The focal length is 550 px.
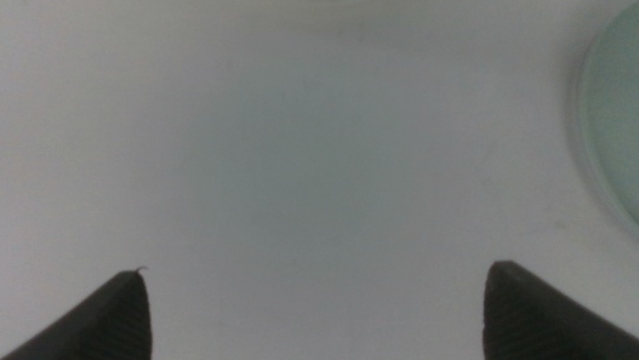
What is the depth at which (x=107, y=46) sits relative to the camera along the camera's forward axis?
0.31m

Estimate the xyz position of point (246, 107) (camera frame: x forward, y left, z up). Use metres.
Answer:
(0.326, 0.043, 0.044)

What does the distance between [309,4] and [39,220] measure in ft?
0.67

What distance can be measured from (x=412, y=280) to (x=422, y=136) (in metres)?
0.09

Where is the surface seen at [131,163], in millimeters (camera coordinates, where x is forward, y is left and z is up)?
(304, 105, 10)

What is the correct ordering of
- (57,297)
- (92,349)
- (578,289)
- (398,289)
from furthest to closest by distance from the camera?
1. (578,289)
2. (398,289)
3. (57,297)
4. (92,349)

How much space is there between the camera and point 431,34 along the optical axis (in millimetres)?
365

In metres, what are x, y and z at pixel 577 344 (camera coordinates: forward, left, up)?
(0.085, -0.039, -0.025)

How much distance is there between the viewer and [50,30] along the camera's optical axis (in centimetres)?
30.8

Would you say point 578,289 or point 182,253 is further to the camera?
point 578,289

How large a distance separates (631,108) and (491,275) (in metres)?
0.33

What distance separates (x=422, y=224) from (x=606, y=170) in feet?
0.44

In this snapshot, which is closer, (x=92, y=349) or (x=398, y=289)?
(x=92, y=349)

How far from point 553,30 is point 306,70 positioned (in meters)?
0.18

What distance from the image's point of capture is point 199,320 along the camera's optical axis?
29.7cm

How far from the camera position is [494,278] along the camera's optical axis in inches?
4.55

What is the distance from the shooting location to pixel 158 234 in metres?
0.30

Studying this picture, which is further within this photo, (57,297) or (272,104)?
(272,104)

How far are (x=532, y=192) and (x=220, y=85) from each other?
0.682 ft

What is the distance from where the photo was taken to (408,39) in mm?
360

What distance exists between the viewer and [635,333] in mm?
355

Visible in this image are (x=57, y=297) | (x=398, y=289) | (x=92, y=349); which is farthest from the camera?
(x=398, y=289)

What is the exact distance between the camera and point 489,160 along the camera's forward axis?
35.6 centimetres
